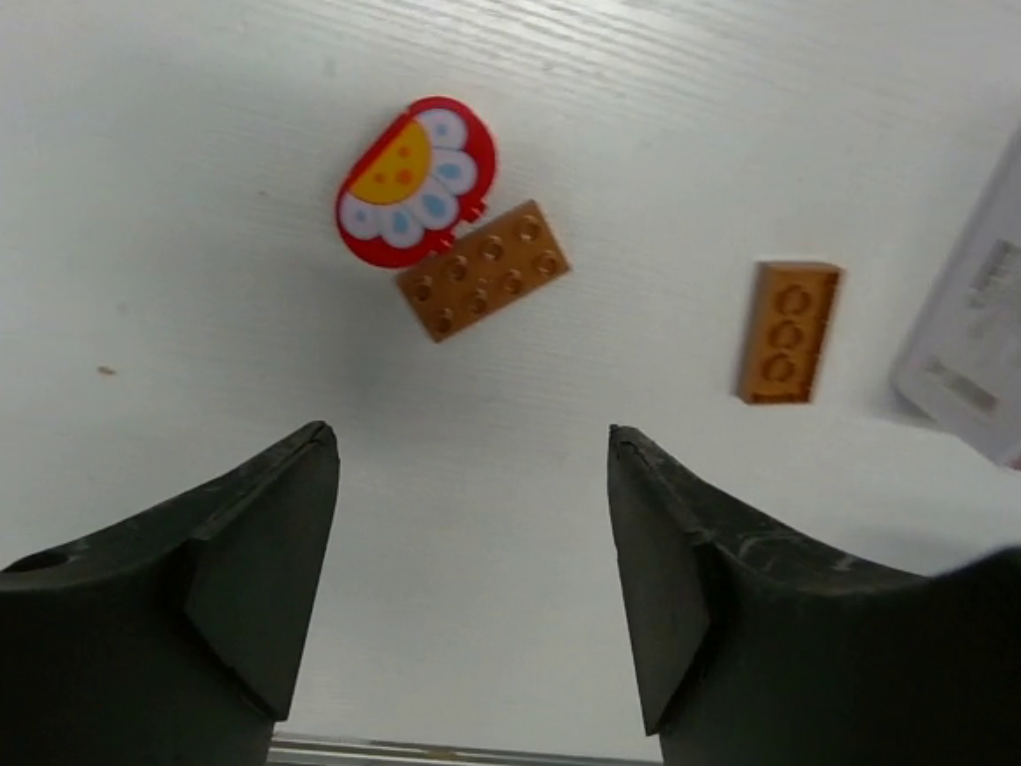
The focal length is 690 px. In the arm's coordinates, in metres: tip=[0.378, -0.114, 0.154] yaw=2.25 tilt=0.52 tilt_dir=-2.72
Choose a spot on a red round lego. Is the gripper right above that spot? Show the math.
Red round lego: at (421, 181)
Spot straight below the gripper: (436, 280)
Offset right in the image ≈ -0.005 m
Offset up in the image ≈ 0.041 m
Image right, in the arm's axes = (cos(yaw), sin(yaw)) = (cos(2.25), sin(2.25)) = (-0.628, 0.778)
Image up, in the arm's axes = (-sin(yaw), cos(yaw)) = (-0.778, -0.628)
Move = offset right · image right + offset up · image up = -0.005 · (-0.628, 0.778) + 0.041 · (-0.778, -0.628) = (-0.029, -0.030) m
New position = tip + move = (0.378, -0.114) + (-0.029, -0.030) = (0.349, -0.144) m
Length of the move = √((-0.029)² + (-0.030)²) = 0.042 m
Lined up (within 0.02 m)? 0.042 ≥ 0.02, so no
